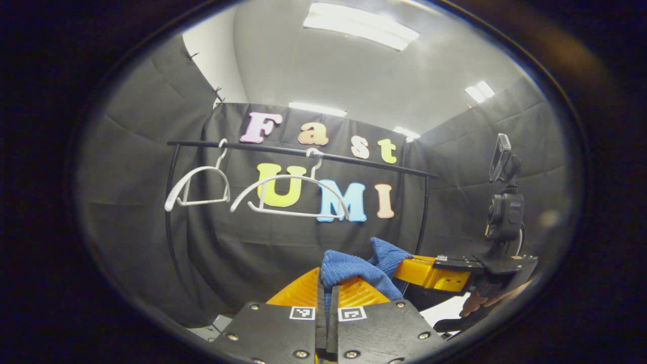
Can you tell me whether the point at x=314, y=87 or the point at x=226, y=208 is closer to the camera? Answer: the point at x=226, y=208
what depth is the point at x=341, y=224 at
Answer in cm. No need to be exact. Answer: 87 cm
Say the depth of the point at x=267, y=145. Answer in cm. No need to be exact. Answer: 103 cm
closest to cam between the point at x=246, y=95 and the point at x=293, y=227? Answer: the point at x=293, y=227
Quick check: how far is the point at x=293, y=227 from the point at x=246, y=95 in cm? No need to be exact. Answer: 278 cm
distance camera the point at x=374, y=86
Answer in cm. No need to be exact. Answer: 177 cm
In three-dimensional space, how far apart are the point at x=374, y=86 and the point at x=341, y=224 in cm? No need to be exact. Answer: 210 cm
